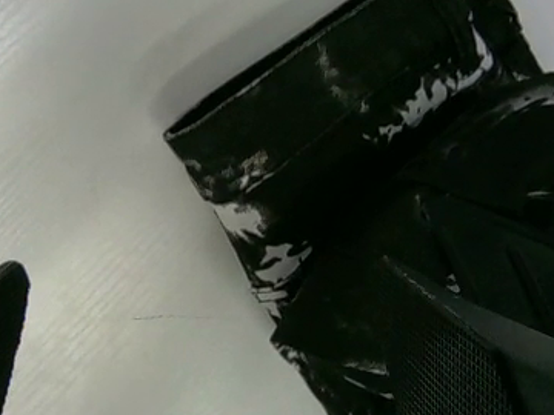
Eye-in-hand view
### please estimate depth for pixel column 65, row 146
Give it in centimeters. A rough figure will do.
28

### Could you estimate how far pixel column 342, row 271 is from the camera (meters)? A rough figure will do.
0.27

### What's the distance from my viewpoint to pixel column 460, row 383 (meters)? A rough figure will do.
0.10

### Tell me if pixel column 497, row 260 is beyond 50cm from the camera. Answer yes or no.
No.

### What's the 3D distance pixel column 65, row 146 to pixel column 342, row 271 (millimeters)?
142

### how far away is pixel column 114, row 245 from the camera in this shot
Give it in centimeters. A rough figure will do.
30

